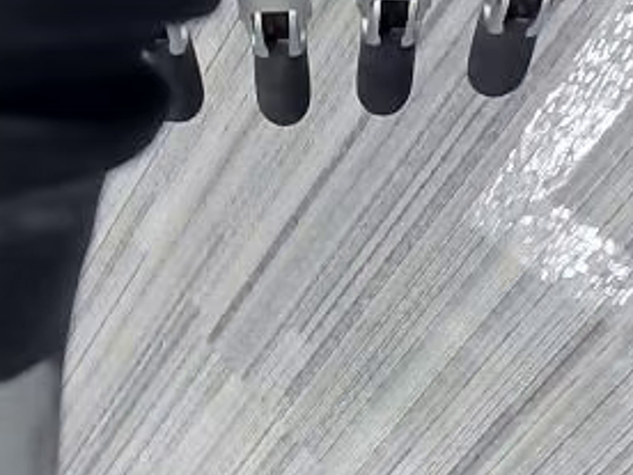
From the camera, how far is point (489, 228)?
=> 0.620 meters
Give me the range from the camera to point (28, 386).
=> 0.062 meters
How far does point (86, 237) lie from the point of view of this shot?
=> 0.064 meters
Looking at this photo, what's the depth of point (459, 340)?
=> 0.632 meters
Estimate depth: point (221, 258).
=> 0.733 meters
